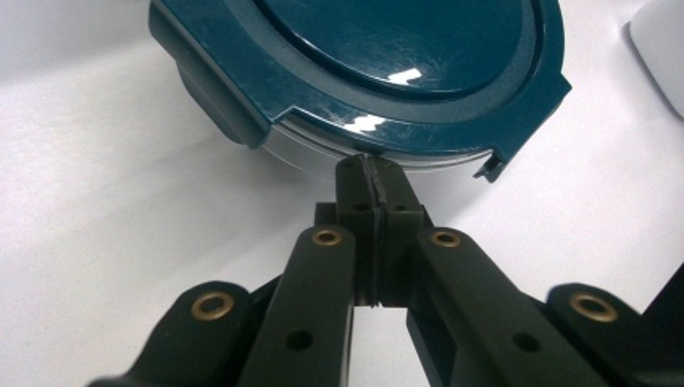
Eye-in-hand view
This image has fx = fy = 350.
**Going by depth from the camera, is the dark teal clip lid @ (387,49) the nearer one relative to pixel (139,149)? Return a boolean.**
True

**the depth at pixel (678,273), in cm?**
Approximately 21.0 centimeters.

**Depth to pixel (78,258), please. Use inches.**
Estimated at 4.8 inches.

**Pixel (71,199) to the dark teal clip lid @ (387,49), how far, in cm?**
Straight line: 12.4 centimeters.

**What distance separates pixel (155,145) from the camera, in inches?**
Looks like 5.6 inches.

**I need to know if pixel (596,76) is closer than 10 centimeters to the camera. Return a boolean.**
False

